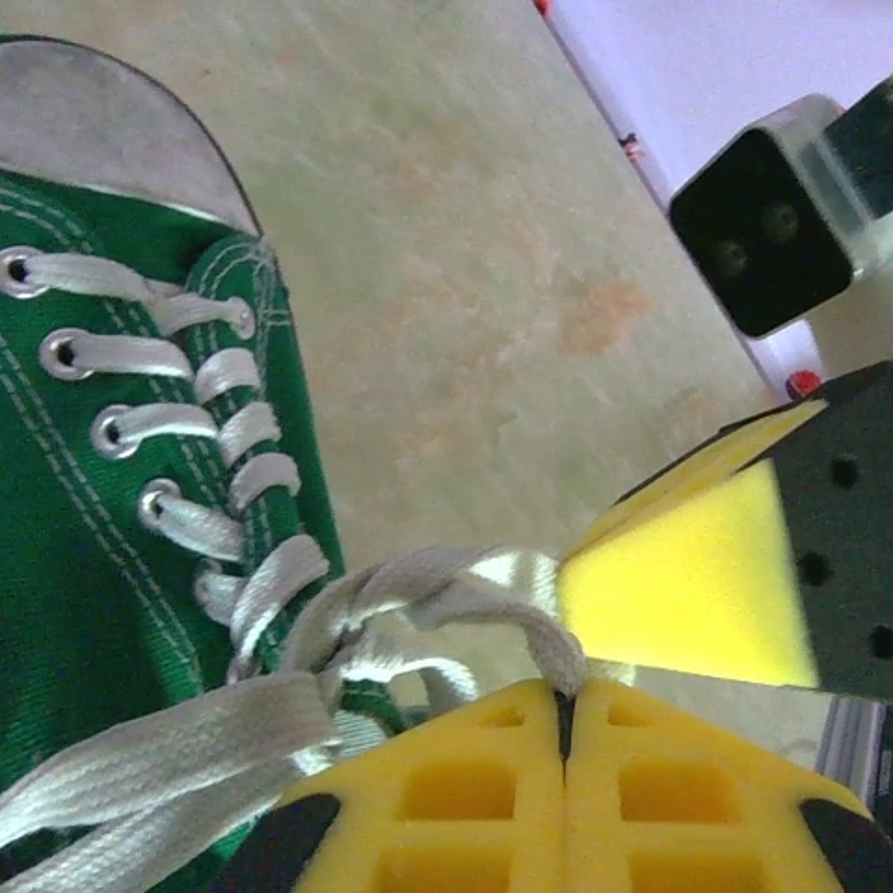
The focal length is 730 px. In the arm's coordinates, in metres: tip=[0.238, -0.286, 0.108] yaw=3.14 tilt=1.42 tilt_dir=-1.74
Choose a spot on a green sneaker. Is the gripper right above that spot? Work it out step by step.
Green sneaker: pixel (151, 540)
Where the gripper would land: (199, 846)
Error right in the image ≈ -0.041 m
Error up in the image ≈ 0.030 m
Image right, in the arm's axes = (cos(yaw), sin(yaw)) = (cos(3.14), sin(3.14)) = (-1.000, 0.002)
Image up, in the arm's axes = (-sin(yaw), cos(yaw)) = (-0.002, -1.000)
Move = error right × image right + error up × image up = -0.041 × (-1.000, 0.002) + 0.030 × (-0.002, -1.000) = (0.041, -0.030) m
Goal = tip + move = (0.238, -0.286) + (0.041, -0.030) = (0.279, -0.316) m
Distance to move = √(0.041² + (-0.030)²) = 0.051 m
Lined up (within 0.02 m)? 0.051 ≥ 0.02, so no
